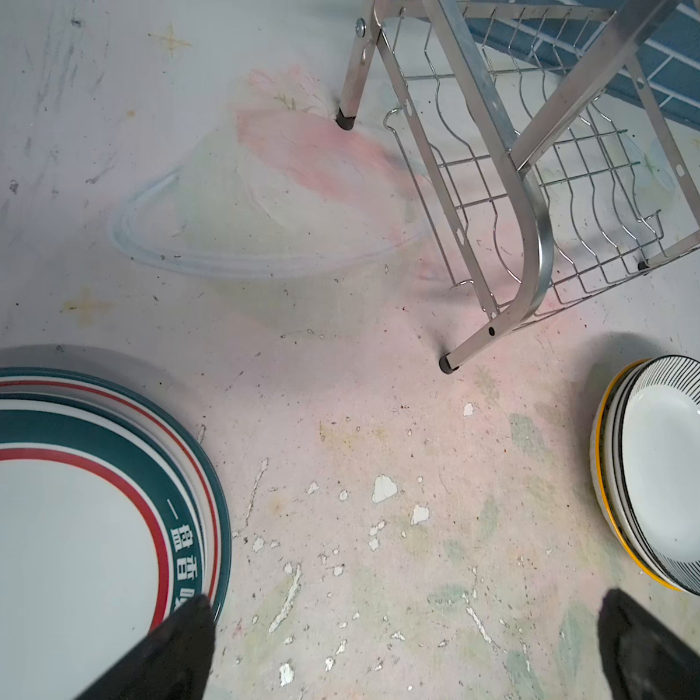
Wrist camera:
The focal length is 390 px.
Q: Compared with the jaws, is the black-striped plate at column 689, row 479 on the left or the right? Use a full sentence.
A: The black-striped plate at column 689, row 479 is positioned to the gripper's right.
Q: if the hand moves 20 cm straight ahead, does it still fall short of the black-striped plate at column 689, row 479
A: yes
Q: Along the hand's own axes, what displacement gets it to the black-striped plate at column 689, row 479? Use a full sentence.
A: It's 28.7 cm to the right, 17.9 cm down and 24.6 cm forward.
